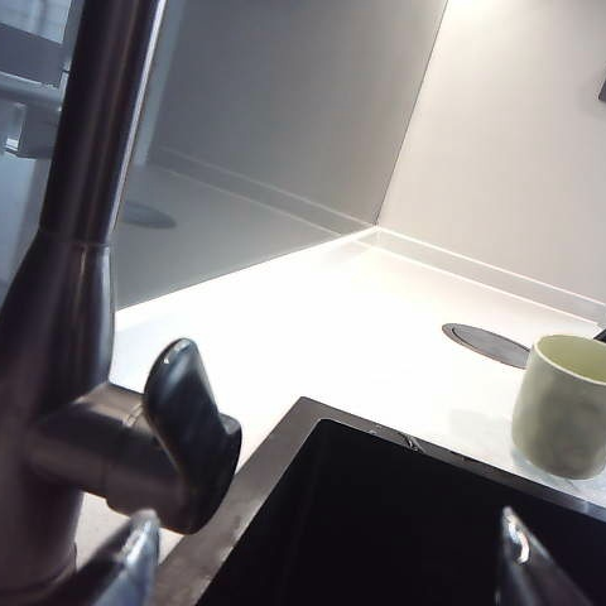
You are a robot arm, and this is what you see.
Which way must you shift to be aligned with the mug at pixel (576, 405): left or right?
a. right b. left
a
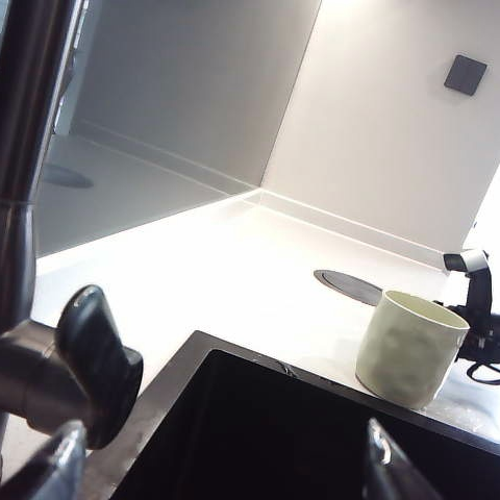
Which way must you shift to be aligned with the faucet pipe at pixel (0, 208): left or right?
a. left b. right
a
